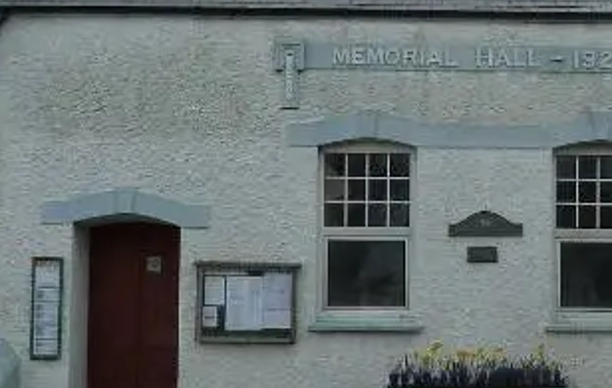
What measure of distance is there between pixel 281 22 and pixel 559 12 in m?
3.25

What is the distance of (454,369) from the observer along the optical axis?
40.6ft

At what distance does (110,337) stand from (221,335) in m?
1.69

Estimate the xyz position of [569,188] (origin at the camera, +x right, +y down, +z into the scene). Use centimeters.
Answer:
(309, -7, 1309)

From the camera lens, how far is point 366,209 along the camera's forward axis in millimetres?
13340

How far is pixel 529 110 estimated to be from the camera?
42.6 feet

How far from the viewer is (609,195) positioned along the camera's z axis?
13.1 meters

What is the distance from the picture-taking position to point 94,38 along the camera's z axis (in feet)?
44.6

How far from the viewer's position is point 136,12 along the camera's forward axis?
1349cm

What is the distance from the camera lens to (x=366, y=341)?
42.5ft

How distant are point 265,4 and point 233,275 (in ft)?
10.3

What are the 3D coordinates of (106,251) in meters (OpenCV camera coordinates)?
(-2.37, 0.69, 14.09)

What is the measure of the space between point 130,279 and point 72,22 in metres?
3.10

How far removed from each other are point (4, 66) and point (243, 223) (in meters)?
3.33

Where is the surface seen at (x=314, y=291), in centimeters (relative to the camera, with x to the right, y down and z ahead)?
(11, 112, 1314)

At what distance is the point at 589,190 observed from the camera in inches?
514

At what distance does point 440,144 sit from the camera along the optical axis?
13.0m

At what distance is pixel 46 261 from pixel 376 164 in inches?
154
